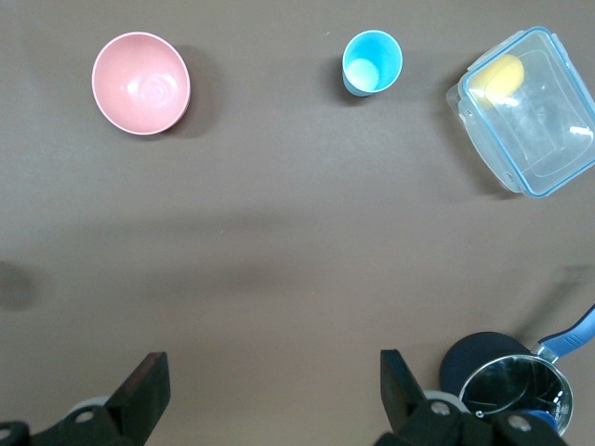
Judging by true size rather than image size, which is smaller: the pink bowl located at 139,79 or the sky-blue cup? sky-blue cup
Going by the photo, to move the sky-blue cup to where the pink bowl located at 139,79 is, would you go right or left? left
